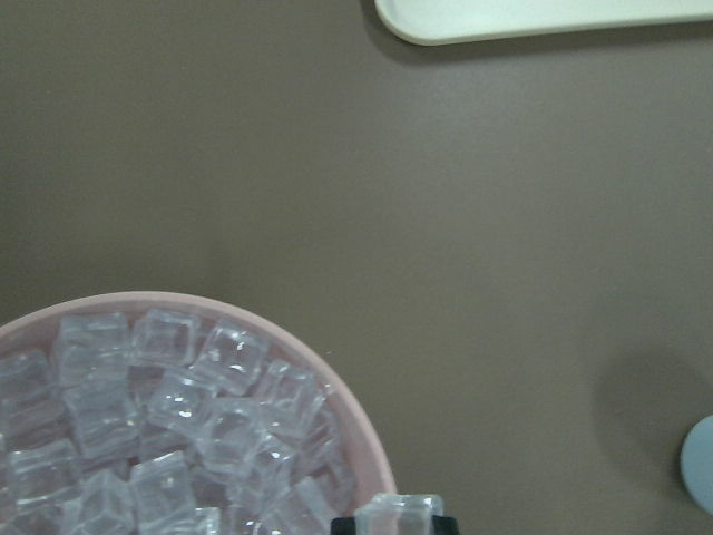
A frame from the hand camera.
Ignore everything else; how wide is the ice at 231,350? 1.0 in
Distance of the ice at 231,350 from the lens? 8.8 in
